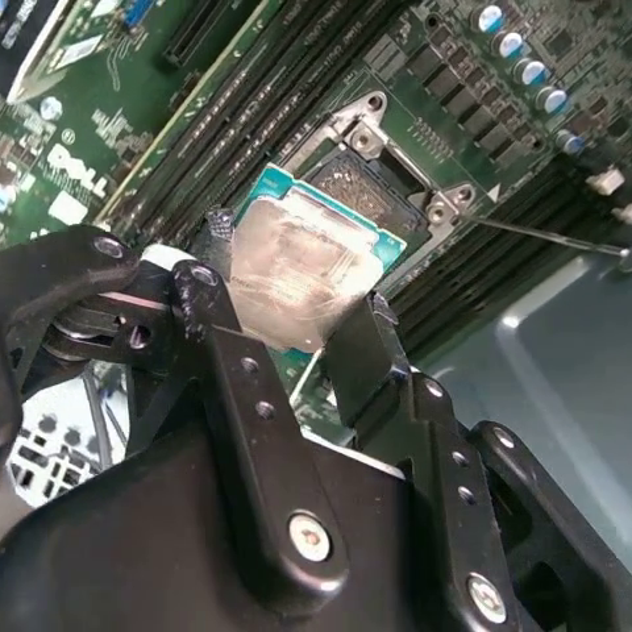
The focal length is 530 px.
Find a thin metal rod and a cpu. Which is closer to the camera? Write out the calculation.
Thin metal rod: pixel (541, 235), depth: about 22.6 cm
Cpu: pixel (296, 270), depth: about 14.3 cm
Comparison: 14.3 < 22.6
Closer: cpu
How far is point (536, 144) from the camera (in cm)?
20.7
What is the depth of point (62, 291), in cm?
8.8
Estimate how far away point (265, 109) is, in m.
0.20
